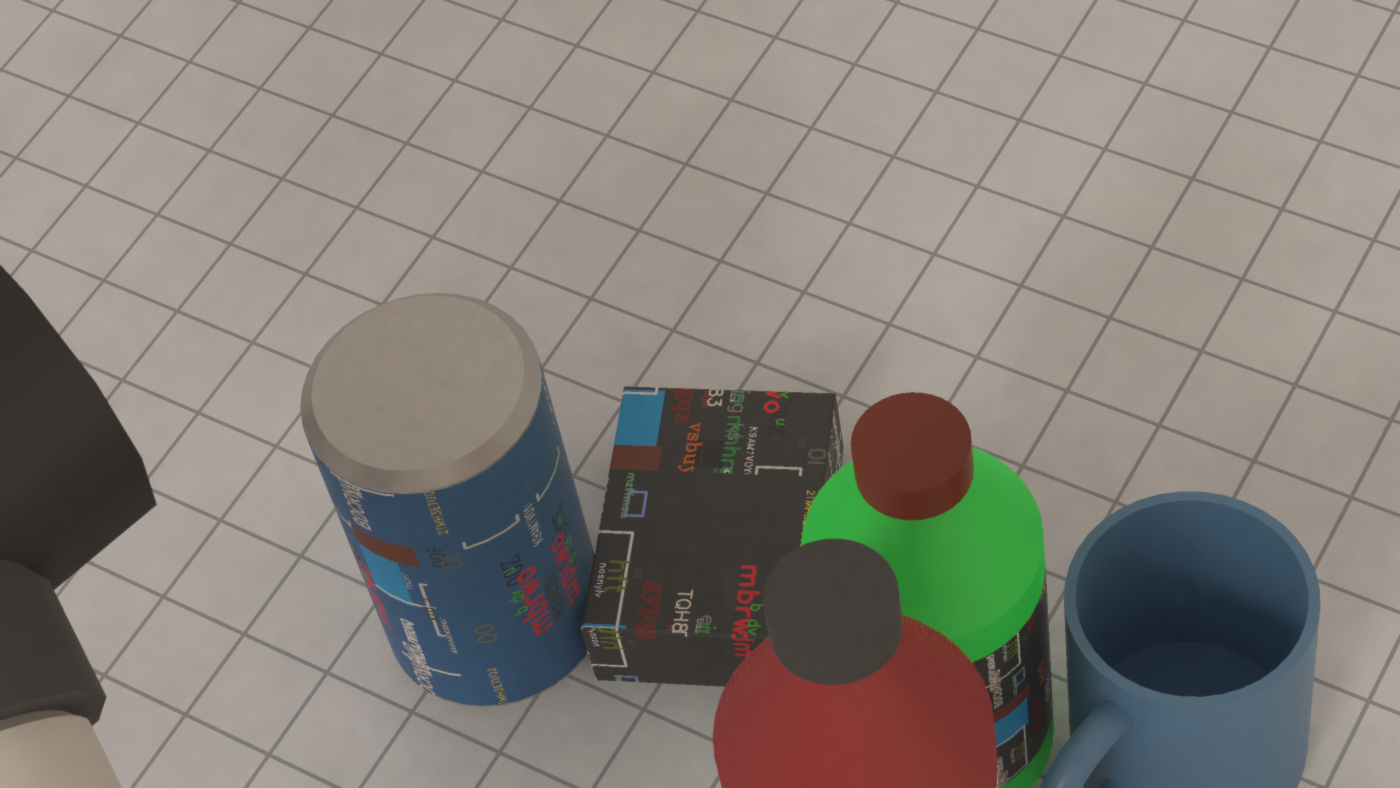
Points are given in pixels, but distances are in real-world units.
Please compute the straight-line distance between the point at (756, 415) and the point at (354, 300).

~16.0 cm

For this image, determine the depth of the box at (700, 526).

~86.0 cm

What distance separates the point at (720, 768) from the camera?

~68.9 cm

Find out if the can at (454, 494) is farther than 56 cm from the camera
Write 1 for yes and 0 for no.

1

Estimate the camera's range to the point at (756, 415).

~88.1 cm

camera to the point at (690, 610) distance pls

~84.4 cm

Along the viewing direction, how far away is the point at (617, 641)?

~84.8 cm

